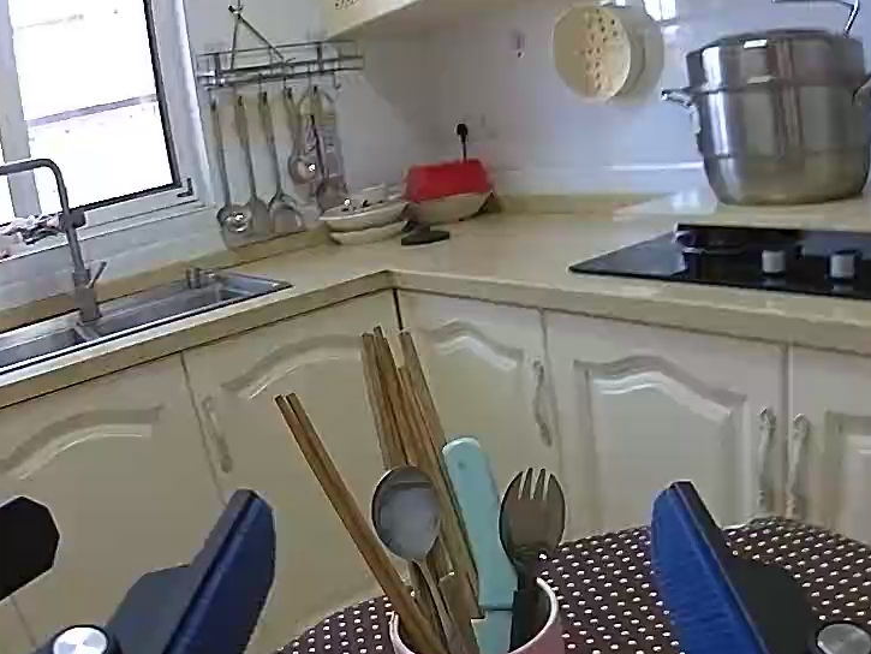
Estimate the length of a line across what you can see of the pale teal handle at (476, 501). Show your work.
Real span: about 9.0 cm
Endpoints: (460, 438), (504, 608)
Apparent span = sqrt((504 - 460)^2 + (608 - 438)^2) = 176 px
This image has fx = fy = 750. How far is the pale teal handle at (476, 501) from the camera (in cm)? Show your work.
Depth = focal length * real span / apparent span = 750 * 9.0 / 176 = 38.4 cm
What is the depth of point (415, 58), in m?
2.003
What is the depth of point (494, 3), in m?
1.667
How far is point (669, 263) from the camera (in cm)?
104.4
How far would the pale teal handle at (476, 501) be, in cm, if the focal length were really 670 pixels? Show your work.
Depth = focal length * real span / apparent span = 670 * 9.0 / 176 = 34.3 cm
